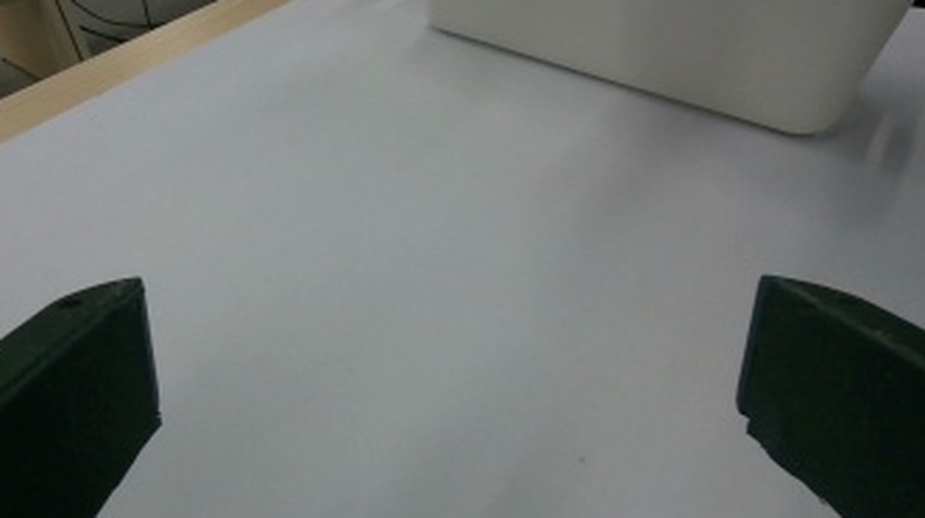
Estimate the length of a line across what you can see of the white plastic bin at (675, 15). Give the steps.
True span: about 25.8 cm
Edges: (433, 26), (895, 26)
Span in the image = 895 - 433 = 462 px
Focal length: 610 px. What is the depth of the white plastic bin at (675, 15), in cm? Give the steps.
Distance from the camera = focal length * true span / span in the image = 610 * 25.8 / 462 = 34.1 cm
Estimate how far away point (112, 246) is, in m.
0.284
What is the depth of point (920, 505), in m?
0.067
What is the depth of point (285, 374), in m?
0.230
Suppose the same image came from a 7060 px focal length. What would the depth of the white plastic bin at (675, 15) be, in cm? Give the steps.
Distance from the camera = focal length * true span / span in the image = 7060 * 25.8 / 462 = 394.3 cm
